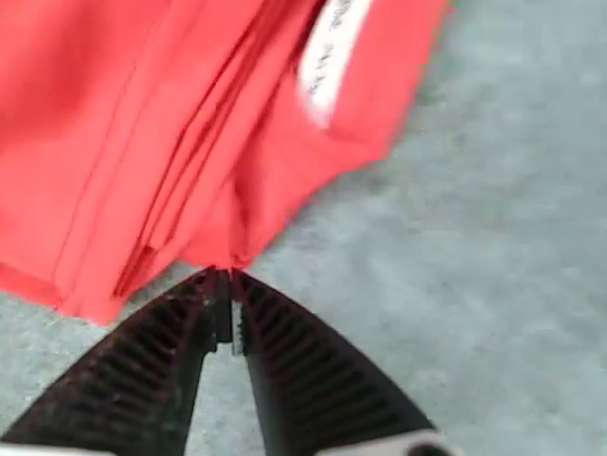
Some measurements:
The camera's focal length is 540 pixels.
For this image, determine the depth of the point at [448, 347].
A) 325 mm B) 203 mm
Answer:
B
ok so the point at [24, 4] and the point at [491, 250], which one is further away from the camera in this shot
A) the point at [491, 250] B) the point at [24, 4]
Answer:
A
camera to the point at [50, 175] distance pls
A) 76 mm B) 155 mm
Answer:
B
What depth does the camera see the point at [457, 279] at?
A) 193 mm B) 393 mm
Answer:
A
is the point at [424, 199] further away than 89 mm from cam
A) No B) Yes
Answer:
B
